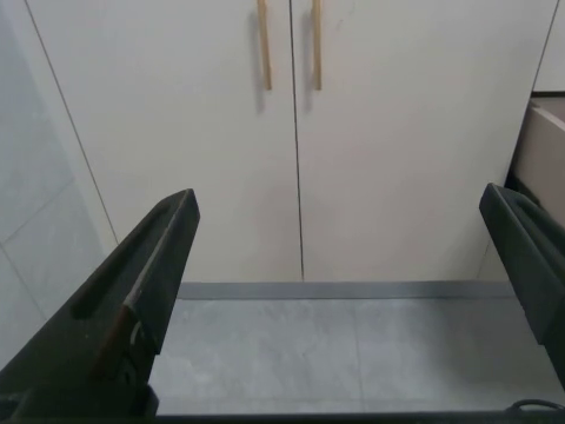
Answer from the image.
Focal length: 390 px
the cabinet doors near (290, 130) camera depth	68.0cm
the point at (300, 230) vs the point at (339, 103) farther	the point at (300, 230)
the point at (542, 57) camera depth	58.2cm
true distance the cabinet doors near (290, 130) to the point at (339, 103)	9.9cm
